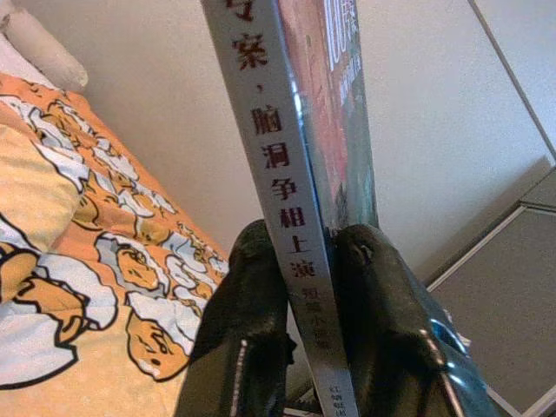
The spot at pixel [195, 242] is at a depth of 48.1 in.
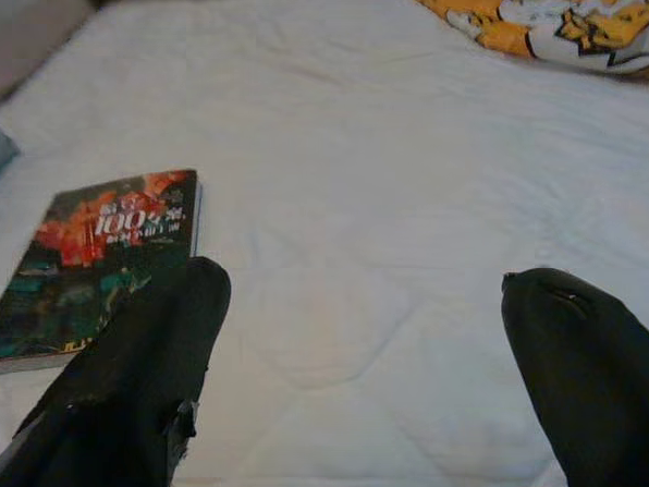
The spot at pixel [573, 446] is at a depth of 2.9 in.
